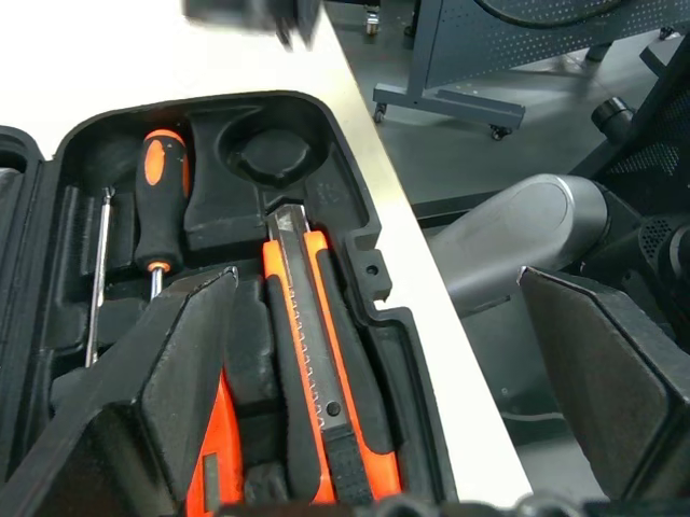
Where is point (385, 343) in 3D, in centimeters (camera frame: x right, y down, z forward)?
(1.5, 3.2, 16.2)

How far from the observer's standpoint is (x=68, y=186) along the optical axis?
0.199 m

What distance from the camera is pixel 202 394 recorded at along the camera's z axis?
80mm

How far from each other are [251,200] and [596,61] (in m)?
1.645

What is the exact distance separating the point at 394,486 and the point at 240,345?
0.239 feet

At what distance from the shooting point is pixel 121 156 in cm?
22.2

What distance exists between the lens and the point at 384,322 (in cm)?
16.3

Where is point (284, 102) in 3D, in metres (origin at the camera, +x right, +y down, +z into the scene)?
(-0.033, -0.085, 0.231)

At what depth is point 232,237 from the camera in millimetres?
193

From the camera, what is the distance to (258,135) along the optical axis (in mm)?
229

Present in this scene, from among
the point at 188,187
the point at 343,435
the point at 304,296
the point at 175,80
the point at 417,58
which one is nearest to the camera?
the point at 343,435

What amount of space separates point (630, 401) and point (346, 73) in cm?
27.4

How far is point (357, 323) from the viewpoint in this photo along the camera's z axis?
6.60 inches

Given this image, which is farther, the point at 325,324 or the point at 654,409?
the point at 325,324

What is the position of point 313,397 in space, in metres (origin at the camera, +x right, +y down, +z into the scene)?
(-0.011, 0.050, 0.153)

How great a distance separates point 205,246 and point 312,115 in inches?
3.61

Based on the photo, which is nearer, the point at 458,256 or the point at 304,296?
the point at 304,296

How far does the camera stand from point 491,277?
1.318 ft

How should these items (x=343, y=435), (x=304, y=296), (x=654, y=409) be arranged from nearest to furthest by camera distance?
(x=654, y=409)
(x=343, y=435)
(x=304, y=296)

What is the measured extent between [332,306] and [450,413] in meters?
0.063

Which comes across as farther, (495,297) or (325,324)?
(495,297)

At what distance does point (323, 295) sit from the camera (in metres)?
0.172

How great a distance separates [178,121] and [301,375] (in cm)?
15.6
